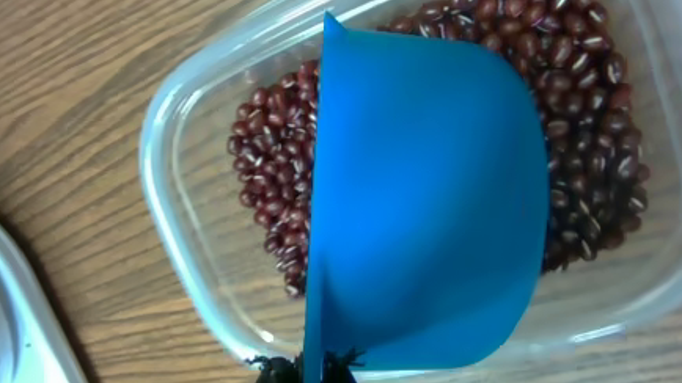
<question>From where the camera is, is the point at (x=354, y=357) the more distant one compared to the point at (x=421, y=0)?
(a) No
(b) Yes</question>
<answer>a</answer>
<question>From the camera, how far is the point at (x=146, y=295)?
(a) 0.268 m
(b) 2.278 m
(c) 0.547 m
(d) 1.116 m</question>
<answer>a</answer>
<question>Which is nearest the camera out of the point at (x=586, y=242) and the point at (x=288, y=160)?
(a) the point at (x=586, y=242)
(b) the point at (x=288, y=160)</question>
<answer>a</answer>
